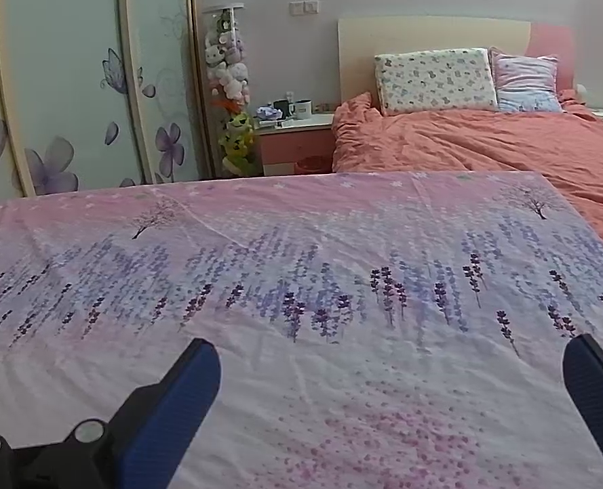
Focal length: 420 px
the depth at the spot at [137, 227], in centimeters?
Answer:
Looks like 58 centimeters.
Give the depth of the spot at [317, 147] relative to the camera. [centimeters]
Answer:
Maybe 213 centimeters.
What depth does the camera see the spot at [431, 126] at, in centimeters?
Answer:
About 180 centimeters.
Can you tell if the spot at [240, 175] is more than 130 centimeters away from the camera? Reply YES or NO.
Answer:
YES
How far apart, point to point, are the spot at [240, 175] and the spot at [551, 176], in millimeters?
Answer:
Straight line: 1696 millimeters.
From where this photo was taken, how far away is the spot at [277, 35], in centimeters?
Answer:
Around 221 centimeters.
